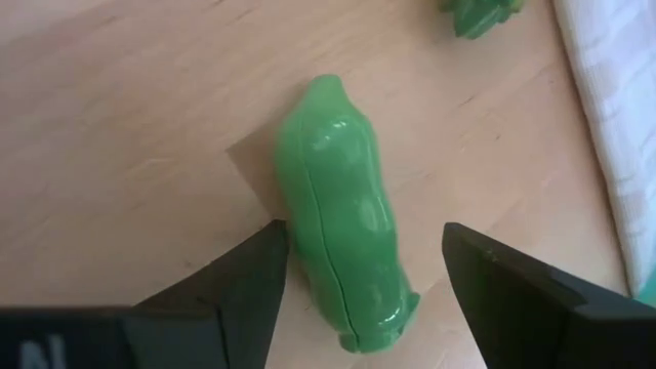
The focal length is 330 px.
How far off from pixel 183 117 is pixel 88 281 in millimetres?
50

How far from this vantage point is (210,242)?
0.099 meters

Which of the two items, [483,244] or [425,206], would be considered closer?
[483,244]

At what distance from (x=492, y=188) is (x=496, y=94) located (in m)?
0.042

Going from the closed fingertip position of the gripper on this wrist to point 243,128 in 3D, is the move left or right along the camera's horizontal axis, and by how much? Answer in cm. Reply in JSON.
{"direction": "left", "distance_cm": 3.5}

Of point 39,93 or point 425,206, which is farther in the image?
point 425,206

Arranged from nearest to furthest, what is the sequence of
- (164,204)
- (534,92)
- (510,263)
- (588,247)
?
(510,263), (164,204), (534,92), (588,247)

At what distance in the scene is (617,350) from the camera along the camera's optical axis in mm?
46

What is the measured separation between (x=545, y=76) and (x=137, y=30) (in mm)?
173

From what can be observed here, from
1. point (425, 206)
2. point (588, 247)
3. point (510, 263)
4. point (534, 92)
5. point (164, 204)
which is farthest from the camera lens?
point (588, 247)

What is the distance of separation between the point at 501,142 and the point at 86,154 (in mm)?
158

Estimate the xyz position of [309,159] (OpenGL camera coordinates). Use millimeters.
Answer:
(-4, 6, -83)

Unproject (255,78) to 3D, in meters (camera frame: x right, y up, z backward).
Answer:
(-0.021, 0.031, -0.099)

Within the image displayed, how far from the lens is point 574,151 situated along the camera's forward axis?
0.180 metres

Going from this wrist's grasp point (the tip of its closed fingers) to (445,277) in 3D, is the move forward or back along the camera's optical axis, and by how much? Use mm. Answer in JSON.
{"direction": "forward", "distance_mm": 38}

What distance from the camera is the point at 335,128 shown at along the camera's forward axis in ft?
0.275

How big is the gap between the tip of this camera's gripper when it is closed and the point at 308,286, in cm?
2.6

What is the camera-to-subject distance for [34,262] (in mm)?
80

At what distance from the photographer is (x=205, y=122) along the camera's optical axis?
0.094 metres

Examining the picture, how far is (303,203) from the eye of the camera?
88mm

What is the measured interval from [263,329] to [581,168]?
0.195 m

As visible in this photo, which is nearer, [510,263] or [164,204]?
[510,263]

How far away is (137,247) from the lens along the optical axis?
0.090m

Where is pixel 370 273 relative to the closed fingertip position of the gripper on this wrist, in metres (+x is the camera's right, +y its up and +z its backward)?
(0.002, -0.007, 0.017)

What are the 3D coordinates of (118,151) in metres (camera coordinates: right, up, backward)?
(-0.054, 0.008, -0.085)

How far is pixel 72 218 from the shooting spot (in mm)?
83

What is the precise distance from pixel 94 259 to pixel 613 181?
25.2 centimetres
